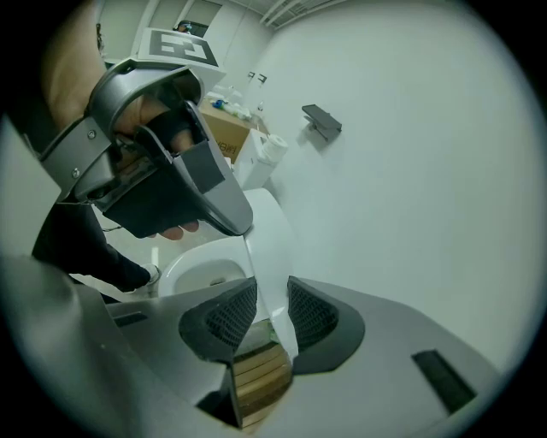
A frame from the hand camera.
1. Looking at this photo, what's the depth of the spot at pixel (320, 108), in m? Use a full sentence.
From the viewpoint of this photo, the spot at pixel (320, 108) is 0.647 m away.
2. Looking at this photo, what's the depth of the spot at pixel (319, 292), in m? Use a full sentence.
From the viewpoint of this photo, the spot at pixel (319, 292) is 0.079 m away.
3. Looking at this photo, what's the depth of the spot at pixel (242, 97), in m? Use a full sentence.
From the viewpoint of this photo, the spot at pixel (242, 97) is 1.848 m away.
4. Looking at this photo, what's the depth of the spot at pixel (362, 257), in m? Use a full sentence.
From the viewpoint of this photo, the spot at pixel (362, 257) is 0.450 m away.
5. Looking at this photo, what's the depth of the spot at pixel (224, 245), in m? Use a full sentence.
From the viewpoint of this photo, the spot at pixel (224, 245) is 0.546 m away.
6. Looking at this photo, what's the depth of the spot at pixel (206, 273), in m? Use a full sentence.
From the viewpoint of this photo, the spot at pixel (206, 273) is 0.569 m away.
